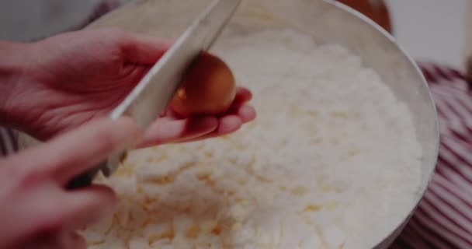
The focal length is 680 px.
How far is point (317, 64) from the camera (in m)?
0.605
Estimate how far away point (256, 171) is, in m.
0.527
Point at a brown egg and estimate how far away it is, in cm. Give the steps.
Position in the image: (205, 88)
Endpoints: (180, 114), (227, 65)
Size in the image = sqrt((227 - 180)^2 + (114 - 65)^2) = 68 px
Real size: about 4.9 cm
Depth = focal length * real size / size in the image = 680 * 4.9 / 68 = 49.0 cm
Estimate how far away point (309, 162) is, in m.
0.530
